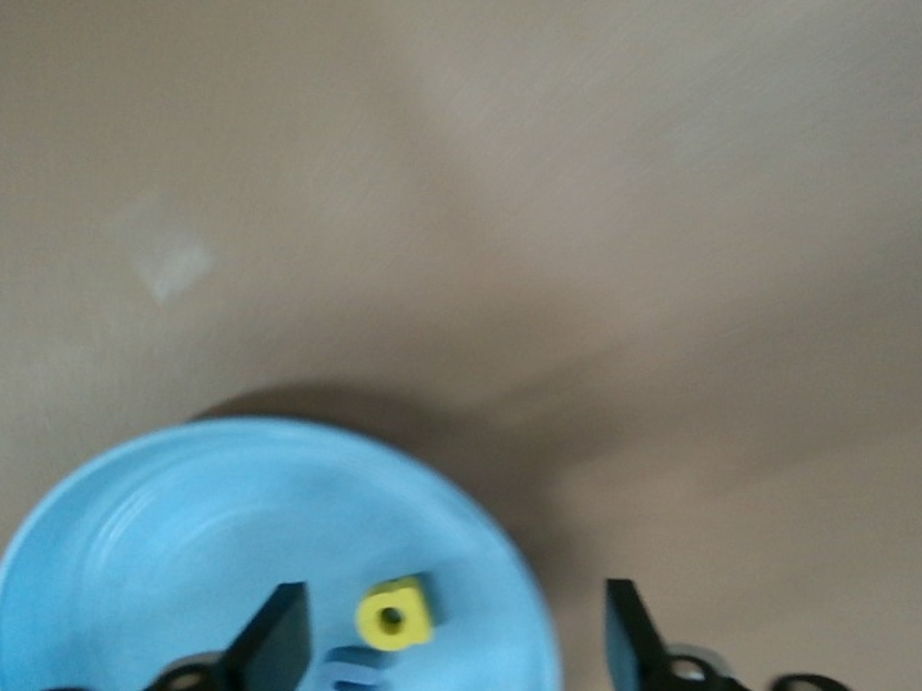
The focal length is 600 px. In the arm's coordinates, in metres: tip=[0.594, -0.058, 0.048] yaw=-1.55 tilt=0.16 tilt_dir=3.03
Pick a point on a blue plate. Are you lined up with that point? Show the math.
Blue plate: pixel (151, 553)
Where the gripper would land: (468, 524)
Error right in the image: about -0.117 m
Error up in the image: about -0.014 m
Image right, in the arm's axes = (cos(yaw), sin(yaw)) = (cos(-1.55), sin(-1.55)) = (0.021, -1.000)
Image up, in the arm's axes = (-sin(yaw), cos(yaw)) = (1.000, 0.021)
Move = error right * image right + error up * image up = -0.117 * (0.021, -1.000) + (-0.014) * (1.000, 0.021) = (-0.016, 0.117) m
New position = tip + move = (0.594, -0.058) + (-0.016, 0.117) = (0.578, 0.059) m
Length of the move = sqrt((-0.016)^2 + 0.117^2) = 0.118 m
Lined up (within 0.02 m)? 0.118 >= 0.02, so no
